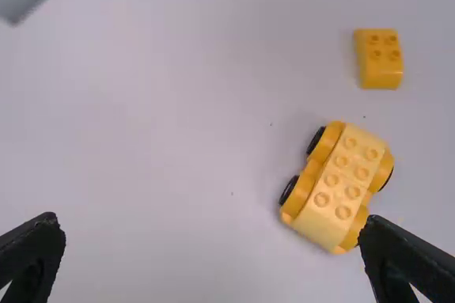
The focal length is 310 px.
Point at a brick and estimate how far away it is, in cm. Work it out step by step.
Position in the image: (380, 59)
Opposite edges: (378, 28), (378, 89)
Size in the image = 89 - 28 = 61 px
True size: about 5.8 cm
Distance from the camera = focal length * true size / size in the image = 310 * 5.8 / 61 = 29.5 cm
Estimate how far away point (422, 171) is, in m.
0.256
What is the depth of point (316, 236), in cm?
21.5
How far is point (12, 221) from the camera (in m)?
0.257
